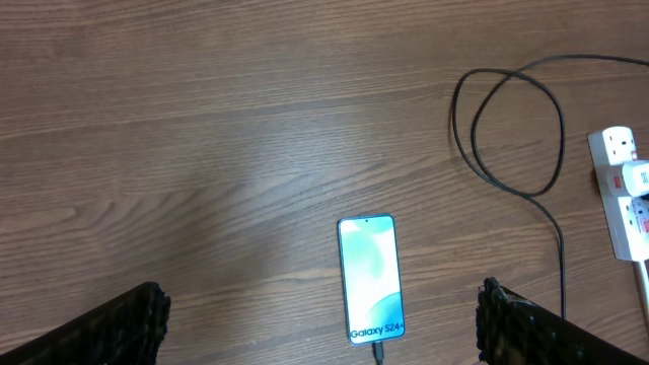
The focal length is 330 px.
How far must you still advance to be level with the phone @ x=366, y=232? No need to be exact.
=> 0.28 meters
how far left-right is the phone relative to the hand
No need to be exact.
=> Right by 0.05 meters
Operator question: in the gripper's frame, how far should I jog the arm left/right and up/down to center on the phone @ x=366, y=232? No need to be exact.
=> Right by 0.05 meters / down by 0.17 meters
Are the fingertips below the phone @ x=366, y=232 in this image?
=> Yes
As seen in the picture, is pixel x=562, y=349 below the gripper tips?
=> Yes
